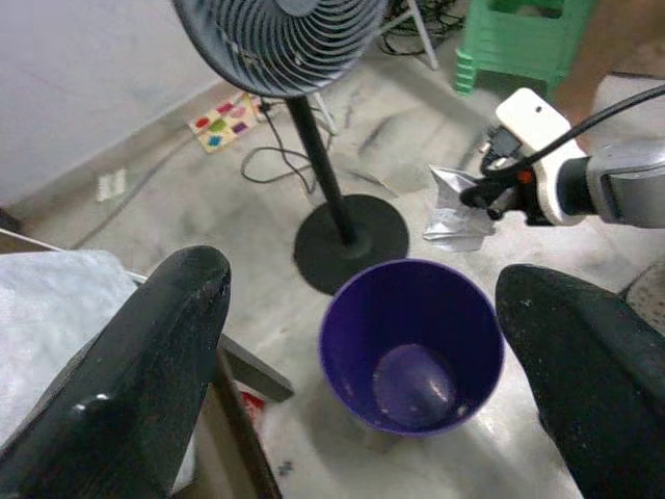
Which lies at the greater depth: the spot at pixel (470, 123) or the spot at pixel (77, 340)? the spot at pixel (470, 123)
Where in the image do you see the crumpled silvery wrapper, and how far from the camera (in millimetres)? (453, 209), 441 millimetres
